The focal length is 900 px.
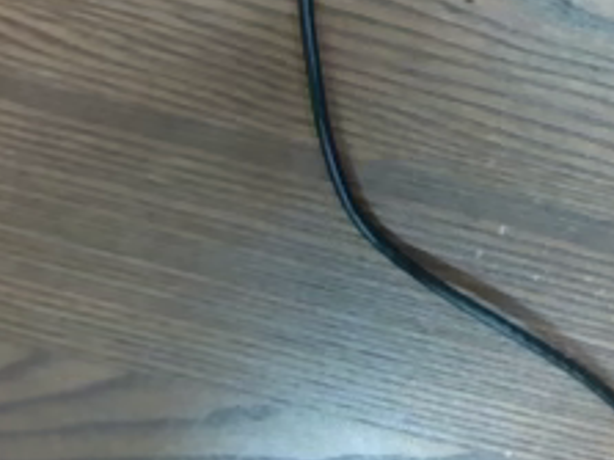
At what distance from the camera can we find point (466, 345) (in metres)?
0.299

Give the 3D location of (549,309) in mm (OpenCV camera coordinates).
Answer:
(81, 26, 291)

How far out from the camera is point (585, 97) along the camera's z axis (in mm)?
270

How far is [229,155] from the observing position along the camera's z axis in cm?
29.2

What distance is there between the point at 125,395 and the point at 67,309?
36mm

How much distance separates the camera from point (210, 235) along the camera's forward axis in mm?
301

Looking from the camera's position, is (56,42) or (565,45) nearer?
(565,45)

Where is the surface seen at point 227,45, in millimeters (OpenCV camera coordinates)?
(-24, -58, 282)

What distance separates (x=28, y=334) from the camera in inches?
12.65

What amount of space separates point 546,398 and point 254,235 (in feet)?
0.369

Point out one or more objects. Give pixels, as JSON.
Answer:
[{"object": "cable", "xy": [331, 147]}]

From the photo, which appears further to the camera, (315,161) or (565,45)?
(315,161)

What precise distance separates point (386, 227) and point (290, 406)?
0.073m

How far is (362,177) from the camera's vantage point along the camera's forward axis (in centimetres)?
28.8

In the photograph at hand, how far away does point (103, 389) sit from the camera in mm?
323

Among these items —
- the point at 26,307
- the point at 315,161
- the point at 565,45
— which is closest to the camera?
the point at 565,45

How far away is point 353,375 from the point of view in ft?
1.012

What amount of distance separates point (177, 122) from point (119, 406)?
0.103m
